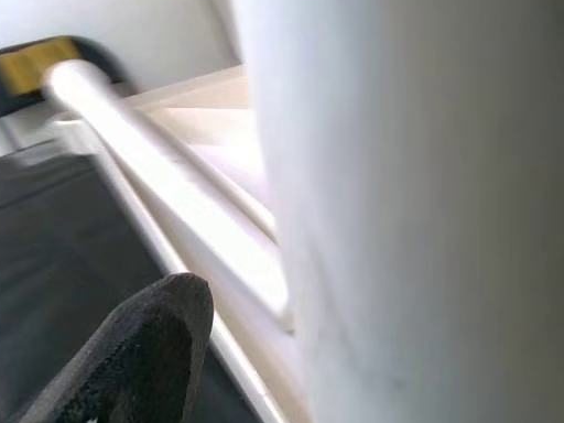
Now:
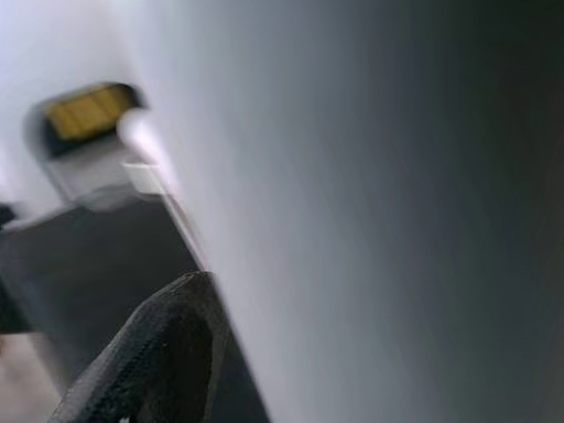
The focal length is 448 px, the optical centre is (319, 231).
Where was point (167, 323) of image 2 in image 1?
on the gripper
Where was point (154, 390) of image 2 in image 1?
on the gripper
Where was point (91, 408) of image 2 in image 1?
on the gripper
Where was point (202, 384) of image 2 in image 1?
on the gripper
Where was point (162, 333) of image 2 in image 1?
on the gripper
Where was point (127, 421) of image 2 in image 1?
on the gripper
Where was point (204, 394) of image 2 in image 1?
on the gripper
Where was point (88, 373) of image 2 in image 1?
on the gripper
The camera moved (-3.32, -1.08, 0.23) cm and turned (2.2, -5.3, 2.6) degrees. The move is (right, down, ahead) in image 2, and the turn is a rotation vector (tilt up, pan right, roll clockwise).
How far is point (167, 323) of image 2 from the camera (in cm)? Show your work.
Same point in image 1: it moves with the camera, so can't triangulate
Estimated depth ≈ 7.2 cm
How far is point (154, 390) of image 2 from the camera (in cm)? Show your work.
Same point in image 1: it moves with the camera, so can't triangulate
Estimated depth ≈ 6.2 cm
